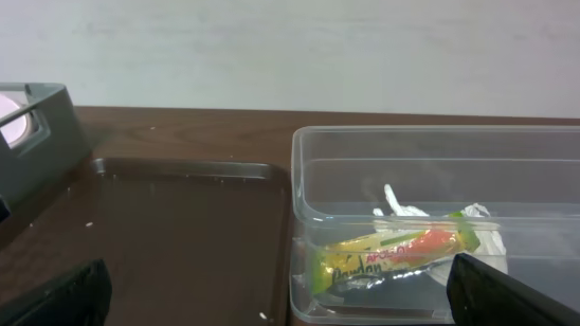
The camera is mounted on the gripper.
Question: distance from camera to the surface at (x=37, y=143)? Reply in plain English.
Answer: In this image, the depth of the surface at (x=37, y=143) is roughly 0.400 meters.

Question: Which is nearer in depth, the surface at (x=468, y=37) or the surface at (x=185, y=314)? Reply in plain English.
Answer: Checking the surface at (x=468, y=37) against the surface at (x=185, y=314), the one with less depth is the surface at (x=185, y=314).

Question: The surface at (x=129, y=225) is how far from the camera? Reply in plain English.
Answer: The z-distance from the camera to the surface at (x=129, y=225) is 0.355 meters.

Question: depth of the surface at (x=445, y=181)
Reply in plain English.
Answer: The distance from the camera to the surface at (x=445, y=181) is 0.354 meters.

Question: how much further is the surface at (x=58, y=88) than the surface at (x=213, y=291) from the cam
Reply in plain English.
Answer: From the viewpoint, the surface at (x=58, y=88) is farther than the surface at (x=213, y=291) by approximately 0.161 meters.

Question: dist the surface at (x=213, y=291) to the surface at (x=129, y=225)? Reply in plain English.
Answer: From the surface at (x=213, y=291) to the surface at (x=129, y=225) it is 0.131 meters.

